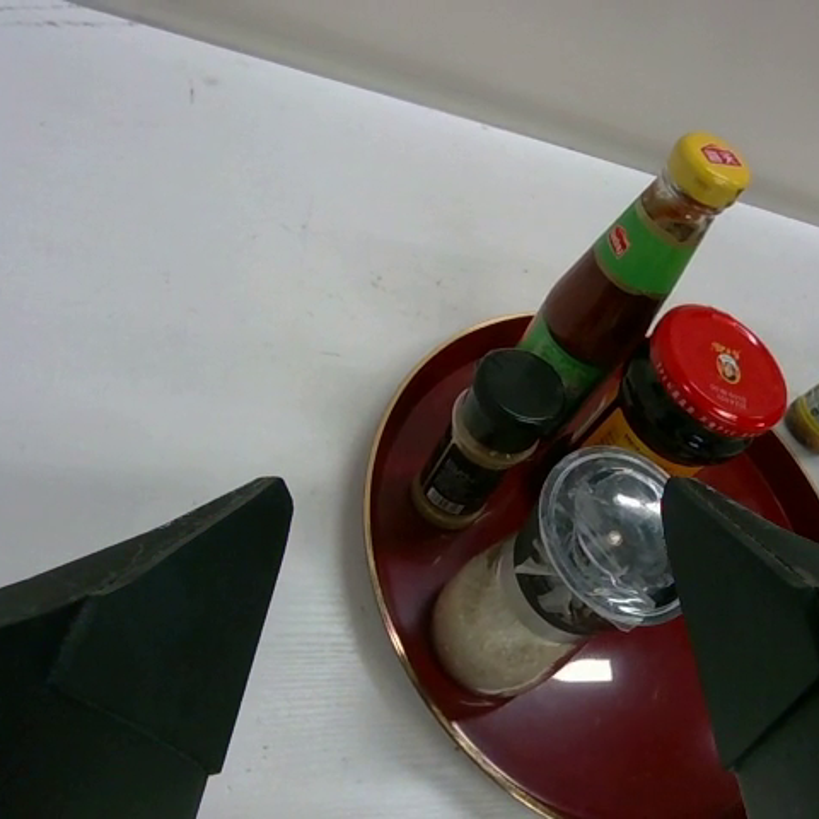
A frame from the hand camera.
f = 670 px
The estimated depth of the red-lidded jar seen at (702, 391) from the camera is 26.9 cm.
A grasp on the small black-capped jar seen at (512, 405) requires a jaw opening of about 3.5 cm.
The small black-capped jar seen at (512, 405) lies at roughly 26.5 cm from the camera.
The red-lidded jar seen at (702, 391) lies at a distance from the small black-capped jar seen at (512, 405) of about 7.7 cm.
